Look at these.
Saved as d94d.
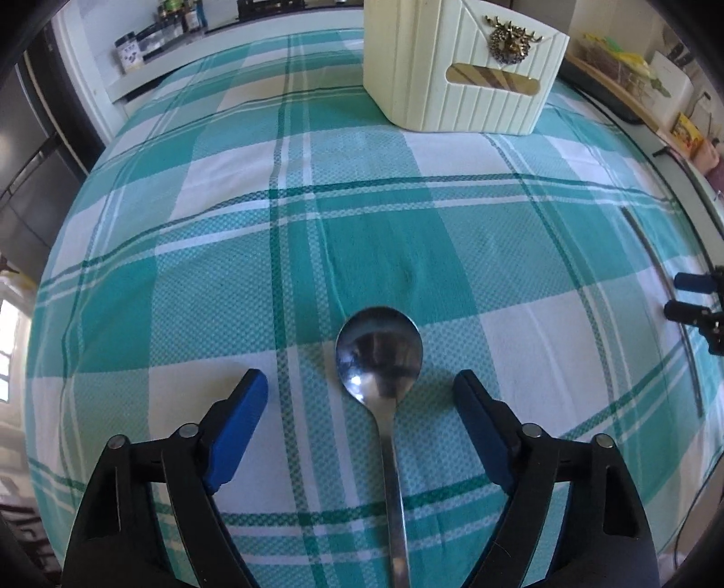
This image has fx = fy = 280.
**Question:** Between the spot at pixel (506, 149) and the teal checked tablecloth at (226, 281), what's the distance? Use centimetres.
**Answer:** ~23.8 cm.

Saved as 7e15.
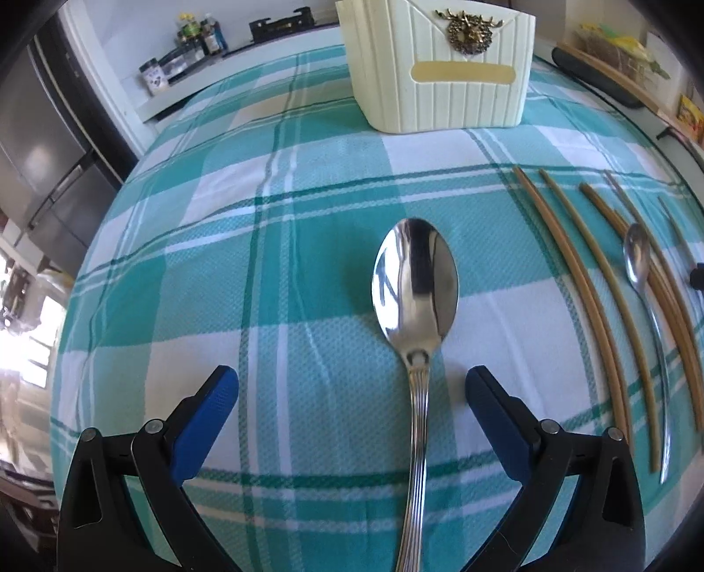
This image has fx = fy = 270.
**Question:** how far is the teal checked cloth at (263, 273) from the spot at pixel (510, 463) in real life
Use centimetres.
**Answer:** ~15.2 cm.

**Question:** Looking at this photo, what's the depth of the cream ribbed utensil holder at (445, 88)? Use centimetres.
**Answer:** ~16.3 cm.

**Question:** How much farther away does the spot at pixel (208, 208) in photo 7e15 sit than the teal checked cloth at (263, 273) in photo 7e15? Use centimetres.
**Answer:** ~4.2 cm.

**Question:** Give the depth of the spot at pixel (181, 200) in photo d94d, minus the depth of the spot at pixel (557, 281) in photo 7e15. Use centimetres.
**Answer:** 4.5 cm.

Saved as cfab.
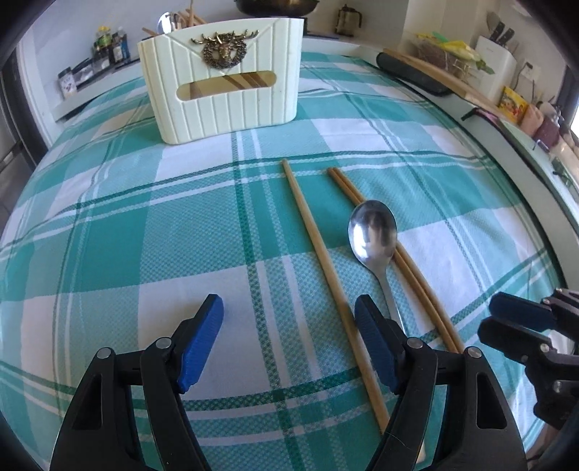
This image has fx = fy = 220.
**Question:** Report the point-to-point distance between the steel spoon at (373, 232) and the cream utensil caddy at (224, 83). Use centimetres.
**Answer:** ~18.7 cm.

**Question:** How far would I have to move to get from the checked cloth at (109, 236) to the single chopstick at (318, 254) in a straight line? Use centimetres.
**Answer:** ~16.8 cm.

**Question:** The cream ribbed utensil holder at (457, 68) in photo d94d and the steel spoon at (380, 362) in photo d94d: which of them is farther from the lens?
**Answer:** The cream ribbed utensil holder.

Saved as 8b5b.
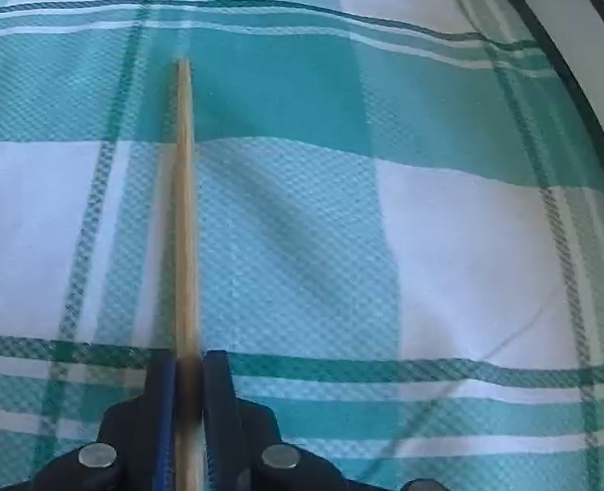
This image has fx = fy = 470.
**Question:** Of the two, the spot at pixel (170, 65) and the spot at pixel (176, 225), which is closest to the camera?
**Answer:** The spot at pixel (176, 225).

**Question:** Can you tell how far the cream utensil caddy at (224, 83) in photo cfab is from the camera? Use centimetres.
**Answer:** ~17.0 cm.

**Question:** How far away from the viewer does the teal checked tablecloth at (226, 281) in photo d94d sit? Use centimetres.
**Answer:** ~13.8 cm.

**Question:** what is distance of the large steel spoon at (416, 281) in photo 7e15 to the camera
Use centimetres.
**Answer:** ~12.2 cm.

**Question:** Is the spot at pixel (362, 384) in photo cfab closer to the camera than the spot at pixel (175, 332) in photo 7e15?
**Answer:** Yes.

